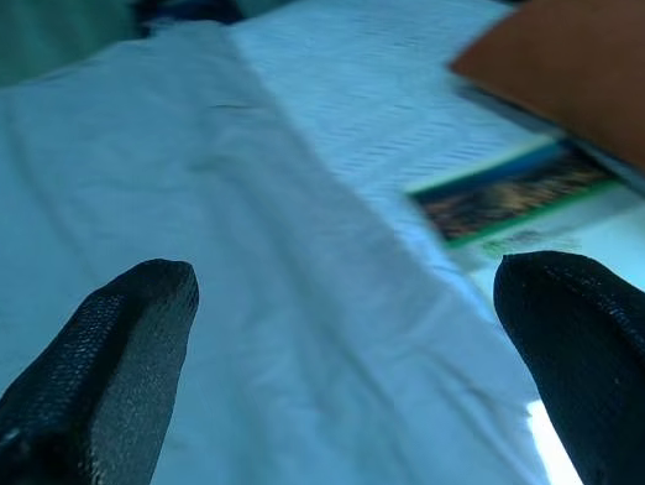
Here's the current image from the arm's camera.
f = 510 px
Where along the depth axis is the booklet at (514,191), counting from the camera? No need to be exact. Reply in plain English.
=> The camera is 532 millimeters from the booklet at (514,191).
Which lies at the greater depth: the spot at (321,283) or the spot at (445,385)? Reply in plain English.
=> Farther: the spot at (321,283)
Estimate the extra distance from the camera to the spot at (419,187) compared with the spot at (5,361). No need to be exact. Reply in plain English.
=> Approximately 110 millimeters.
The spot at (93,97) is how far from the camera? No need to be exact. Reply in plain English.
=> The depth is 848 millimeters.
Distance from the spot at (445,385) to the booklet at (514,191)? No need to be exact. Reply in plain English.
=> About 261 millimeters apart.
